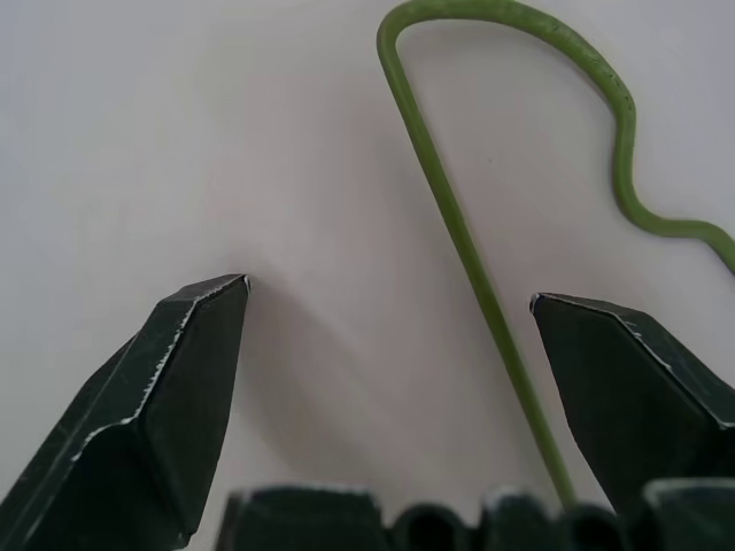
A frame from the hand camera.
Camera distance of point (564, 146)?
A: 2.7 centimeters
B: 10.8 centimeters
C: 1.3 centimeters
D: 5.4 centimeters
B: 10.8 centimeters
Camera distance of point (596, 57)?
A: 10.6 centimeters
B: 5.9 centimeters
A: 10.6 centimeters
Camera distance of point (164, 400)?
A: 6.1 centimeters
B: 2.9 centimeters
A: 6.1 centimeters
Camera distance of point (309, 195)?
A: 10.4 centimeters
B: 20.1 centimeters
A: 10.4 centimeters
